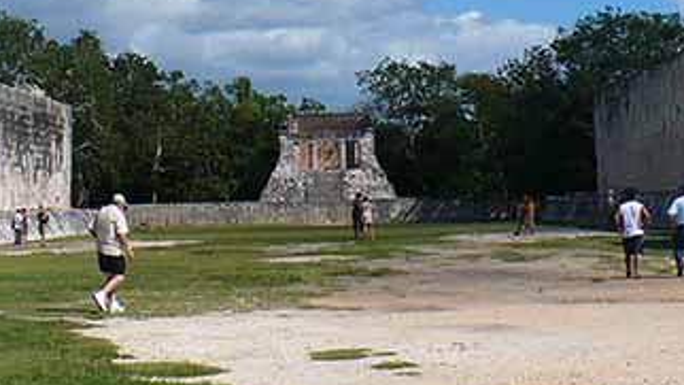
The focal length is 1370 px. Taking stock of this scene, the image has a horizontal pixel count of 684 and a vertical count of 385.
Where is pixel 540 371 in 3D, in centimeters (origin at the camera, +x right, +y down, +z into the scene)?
(124, 111, 857)

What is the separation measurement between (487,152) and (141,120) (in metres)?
17.8

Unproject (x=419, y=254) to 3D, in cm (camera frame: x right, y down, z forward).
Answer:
(148, 118, 2629)

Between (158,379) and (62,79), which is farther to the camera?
(62,79)

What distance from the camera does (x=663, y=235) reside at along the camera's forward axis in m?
32.7

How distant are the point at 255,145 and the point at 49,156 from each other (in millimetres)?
30787

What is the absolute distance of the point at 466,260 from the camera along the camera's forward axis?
23442mm

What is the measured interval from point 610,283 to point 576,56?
4506 cm

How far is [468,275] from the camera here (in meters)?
19.3

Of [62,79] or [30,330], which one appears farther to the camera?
[62,79]

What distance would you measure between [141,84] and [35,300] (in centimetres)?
5763

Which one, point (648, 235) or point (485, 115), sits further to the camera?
point (485, 115)

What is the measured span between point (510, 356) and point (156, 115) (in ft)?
207

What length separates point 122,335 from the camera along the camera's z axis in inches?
453

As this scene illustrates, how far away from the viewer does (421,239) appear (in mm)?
34790

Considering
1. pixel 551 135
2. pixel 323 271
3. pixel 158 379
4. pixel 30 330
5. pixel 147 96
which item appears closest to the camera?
pixel 158 379

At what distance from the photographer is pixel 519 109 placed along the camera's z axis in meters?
61.9

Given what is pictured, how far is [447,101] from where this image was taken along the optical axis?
74.5 m

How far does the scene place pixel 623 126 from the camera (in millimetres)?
46615

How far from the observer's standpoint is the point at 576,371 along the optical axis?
8514 mm

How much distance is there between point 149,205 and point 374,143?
1269cm

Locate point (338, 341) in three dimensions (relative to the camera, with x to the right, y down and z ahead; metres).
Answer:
(-0.02, 1.15, 10.66)

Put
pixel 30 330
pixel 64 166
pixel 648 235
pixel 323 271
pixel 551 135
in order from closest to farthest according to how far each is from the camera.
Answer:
1. pixel 30 330
2. pixel 323 271
3. pixel 648 235
4. pixel 64 166
5. pixel 551 135
